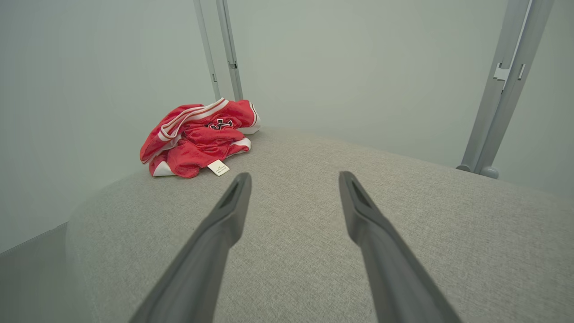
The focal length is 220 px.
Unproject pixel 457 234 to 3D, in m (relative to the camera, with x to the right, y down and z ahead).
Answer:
(0.188, 0.081, 0.239)

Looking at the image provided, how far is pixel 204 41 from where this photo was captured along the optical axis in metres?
0.94

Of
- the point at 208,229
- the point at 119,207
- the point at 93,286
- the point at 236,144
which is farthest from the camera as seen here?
the point at 236,144

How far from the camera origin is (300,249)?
24.4 centimetres

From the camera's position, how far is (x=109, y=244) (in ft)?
0.99

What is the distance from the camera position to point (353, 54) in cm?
69.1

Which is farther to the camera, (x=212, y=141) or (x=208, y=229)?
(x=212, y=141)

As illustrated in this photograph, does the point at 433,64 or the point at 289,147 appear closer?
the point at 289,147

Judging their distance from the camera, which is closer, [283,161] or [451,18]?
[283,161]

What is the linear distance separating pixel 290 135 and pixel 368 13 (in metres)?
0.42

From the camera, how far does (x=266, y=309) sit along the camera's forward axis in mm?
198

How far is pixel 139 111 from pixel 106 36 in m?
0.26

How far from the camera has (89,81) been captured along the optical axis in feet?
2.29

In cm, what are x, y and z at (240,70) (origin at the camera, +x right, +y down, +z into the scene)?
(-22.8, -44.7, 108.5)

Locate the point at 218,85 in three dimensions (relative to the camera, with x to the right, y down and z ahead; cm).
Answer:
(-32.5, -36.0, 104.9)

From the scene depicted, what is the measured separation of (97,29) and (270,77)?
0.61 meters

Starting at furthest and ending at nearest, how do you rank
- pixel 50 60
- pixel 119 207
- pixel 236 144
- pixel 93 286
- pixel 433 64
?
1. pixel 50 60
2. pixel 433 64
3. pixel 236 144
4. pixel 119 207
5. pixel 93 286

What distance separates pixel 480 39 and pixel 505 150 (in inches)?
11.02

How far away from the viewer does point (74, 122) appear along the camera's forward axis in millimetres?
699

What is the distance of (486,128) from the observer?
543mm

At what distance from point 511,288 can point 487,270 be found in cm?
2.1

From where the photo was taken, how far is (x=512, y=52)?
0.46 m

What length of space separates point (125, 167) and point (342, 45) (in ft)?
2.99
